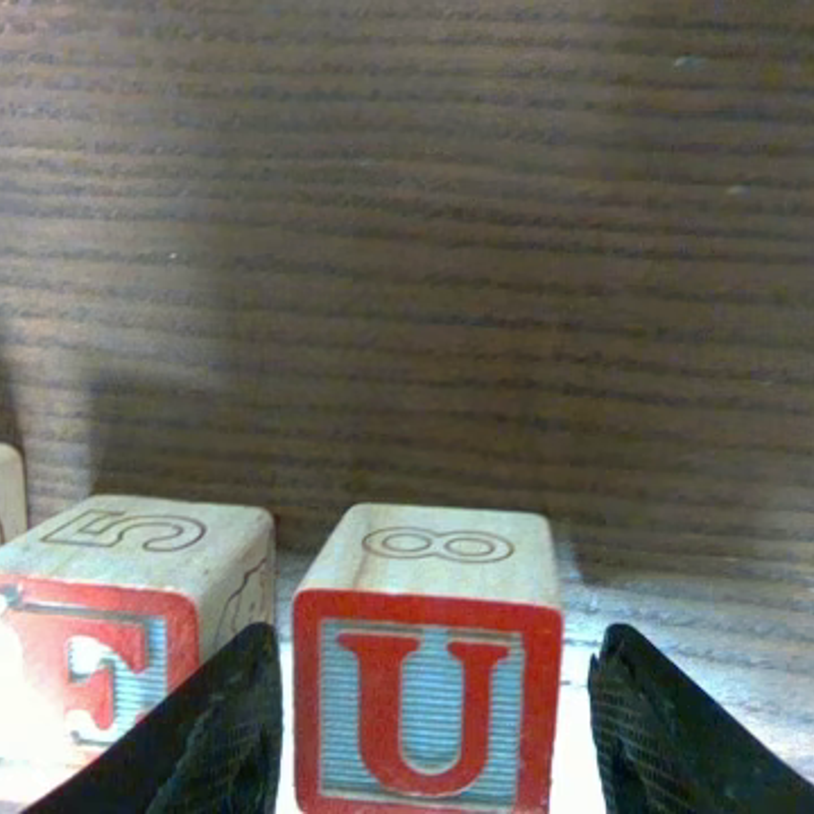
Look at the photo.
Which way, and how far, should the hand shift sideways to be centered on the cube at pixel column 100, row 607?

left by 0.037 meters

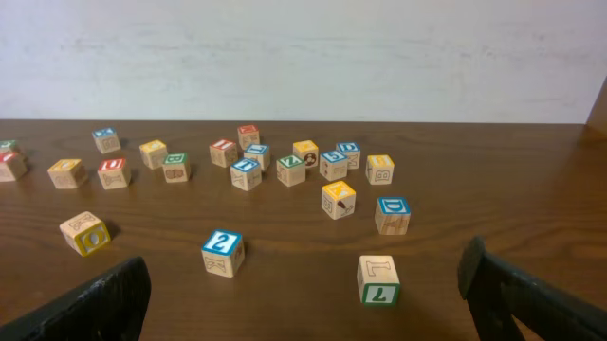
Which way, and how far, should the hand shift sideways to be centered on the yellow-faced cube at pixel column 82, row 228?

left by 0.223 meters

